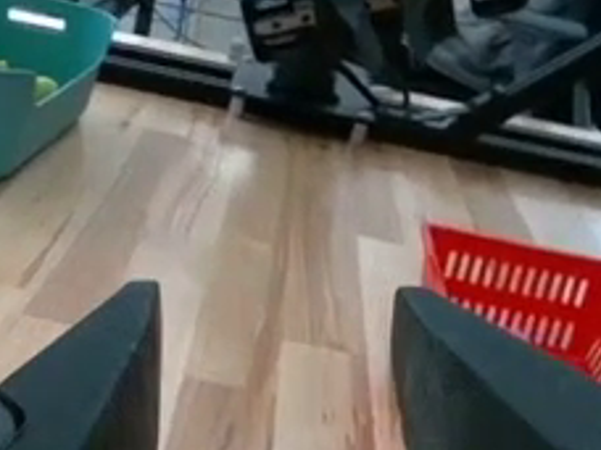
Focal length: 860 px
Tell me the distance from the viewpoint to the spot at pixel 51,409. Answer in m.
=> 0.071 metres
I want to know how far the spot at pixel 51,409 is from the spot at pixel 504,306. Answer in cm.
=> 39.4 centimetres
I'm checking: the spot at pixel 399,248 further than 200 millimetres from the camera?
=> Yes
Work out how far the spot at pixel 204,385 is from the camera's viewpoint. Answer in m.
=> 0.337 metres
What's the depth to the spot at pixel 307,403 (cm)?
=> 34.4 centimetres
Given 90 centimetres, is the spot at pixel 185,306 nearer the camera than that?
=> Yes
